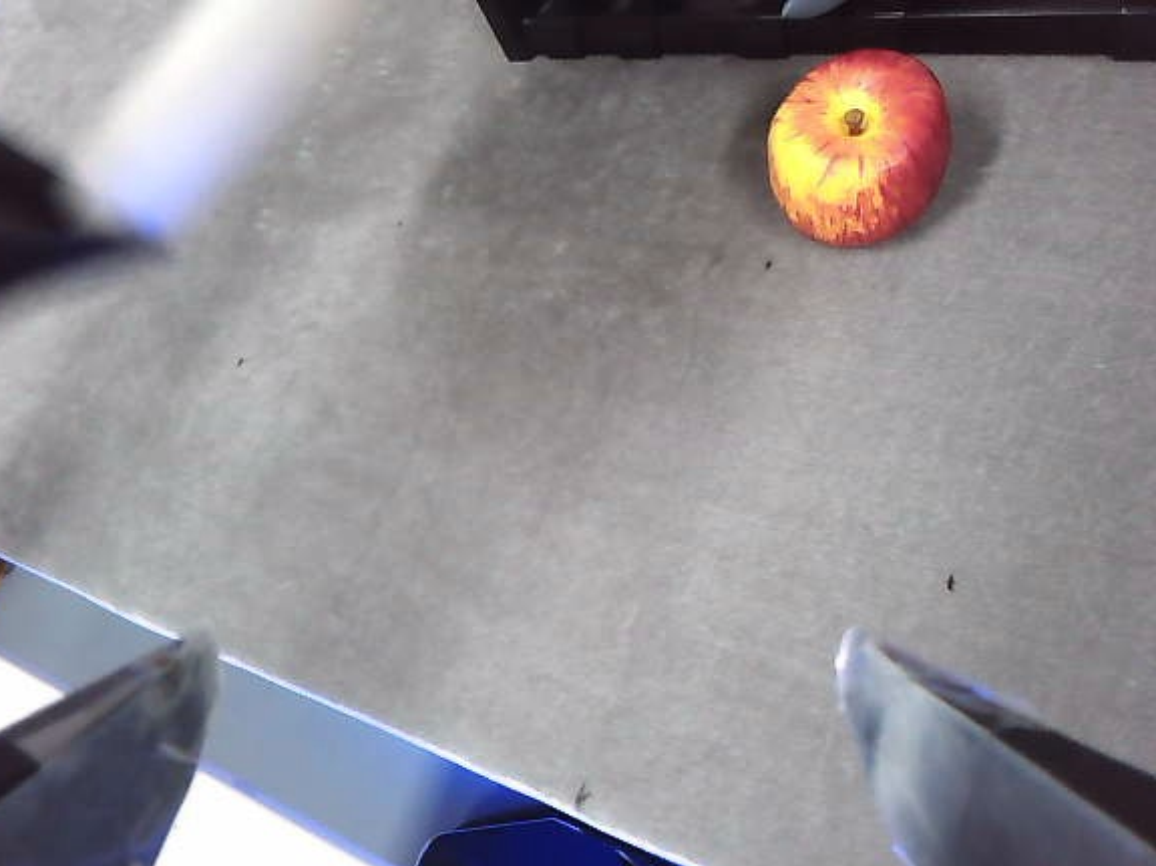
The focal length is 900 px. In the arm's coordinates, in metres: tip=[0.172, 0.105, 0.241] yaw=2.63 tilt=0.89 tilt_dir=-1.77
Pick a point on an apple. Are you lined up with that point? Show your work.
Apple: at (859, 145)
Where the gripper would land if lowered straight down: (757, 824)
Offset right in the picture ~ 0.070 m
Offset up in the picture ~ 0.234 m
Picture right, in the arm's axes = (cos(yaw), sin(yaw)) = (cos(2.63), sin(2.63)) = (-0.872, 0.490)
Picture up, in the arm's axes = (-sin(yaw), cos(yaw)) = (-0.490, -0.872)
Move = offset right * picture right + offset up * picture up = 0.070 * (-0.872, 0.490) + 0.234 * (-0.490, -0.872) = (-0.176, -0.170) m
Goal = tip + move = (0.172, 0.105) + (-0.176, -0.170) = (-0.004, -0.065) m
Distance to move = sqrt((-0.176)**2 + (-0.170)**2) = 0.245 m
Lined up (within 0.02 m)? 0.245 >= 0.02, so no
